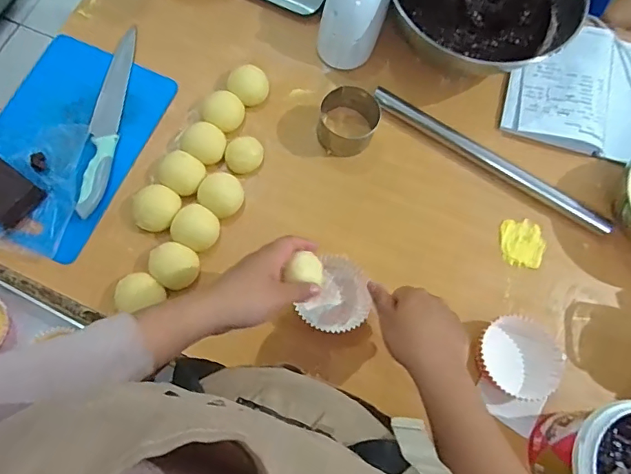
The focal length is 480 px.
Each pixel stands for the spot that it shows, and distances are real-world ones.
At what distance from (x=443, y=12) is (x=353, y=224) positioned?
0.35 metres

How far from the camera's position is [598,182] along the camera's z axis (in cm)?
68.7

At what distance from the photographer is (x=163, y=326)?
0.39 metres

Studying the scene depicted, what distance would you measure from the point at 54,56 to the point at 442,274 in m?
0.61

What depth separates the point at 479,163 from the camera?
0.69 meters

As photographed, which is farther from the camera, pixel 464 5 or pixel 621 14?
pixel 621 14

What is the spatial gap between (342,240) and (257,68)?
0.27 m

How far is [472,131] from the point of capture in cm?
71.1

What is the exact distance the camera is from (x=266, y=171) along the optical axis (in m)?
0.65

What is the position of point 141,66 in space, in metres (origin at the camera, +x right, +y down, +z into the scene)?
(-0.254, -0.249, 0.665)

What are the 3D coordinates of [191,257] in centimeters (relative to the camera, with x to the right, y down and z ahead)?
(-15.5, 2.5, 58.2)

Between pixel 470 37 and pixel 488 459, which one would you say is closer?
pixel 488 459

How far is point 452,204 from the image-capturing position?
2.143 feet

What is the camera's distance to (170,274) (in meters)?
0.57

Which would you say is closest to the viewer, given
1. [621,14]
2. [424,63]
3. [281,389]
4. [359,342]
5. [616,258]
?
[281,389]

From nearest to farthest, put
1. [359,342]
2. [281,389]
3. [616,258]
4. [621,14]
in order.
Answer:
1. [281,389]
2. [359,342]
3. [616,258]
4. [621,14]

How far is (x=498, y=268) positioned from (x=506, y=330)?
8.2 cm

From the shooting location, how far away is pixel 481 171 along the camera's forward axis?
68.2 cm

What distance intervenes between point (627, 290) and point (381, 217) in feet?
1.03

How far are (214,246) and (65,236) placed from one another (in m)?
0.19

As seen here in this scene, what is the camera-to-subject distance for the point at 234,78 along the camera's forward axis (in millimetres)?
657

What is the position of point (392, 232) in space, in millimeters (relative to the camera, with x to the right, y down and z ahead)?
(99, -7, 640)

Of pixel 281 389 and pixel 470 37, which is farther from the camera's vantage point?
pixel 470 37
